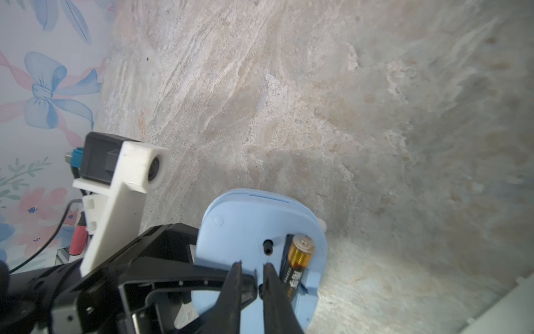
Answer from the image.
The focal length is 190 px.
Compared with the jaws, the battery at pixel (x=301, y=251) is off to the right.
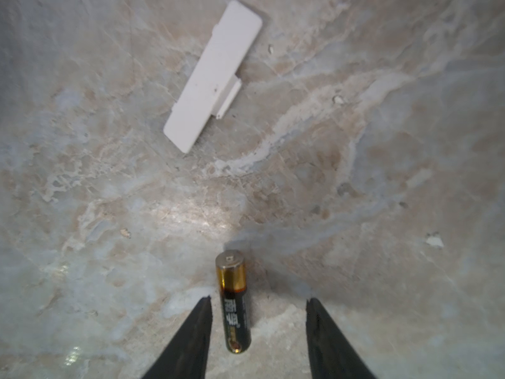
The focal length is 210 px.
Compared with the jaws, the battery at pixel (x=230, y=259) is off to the left.
